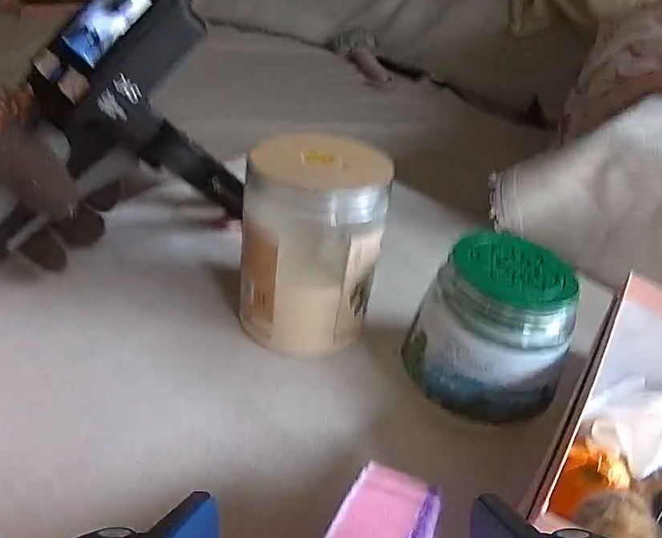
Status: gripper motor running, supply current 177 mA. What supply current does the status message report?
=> 177 mA
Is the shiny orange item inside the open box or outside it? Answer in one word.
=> Inside
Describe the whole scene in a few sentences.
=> Two jars with lids stand on a pale, cloth-like surface, with a pink item near the bottom edge and an open box holding something shiny and orange at the right. At the upper left, a gloved-looking dark hand is by a black handheld device. The picture is somewhat blurry, and the gripper's tips show along the bottom.
Find the distance between the cream lid at (317, 162) and the camera. In cm, please.
=> 28.7
How far is the point at (594, 476) from where the picture was taken? In cm, please.
=> 22.4
depth from camera for the green-lidded jar at (498, 324)
In cm, please.
=> 25.3
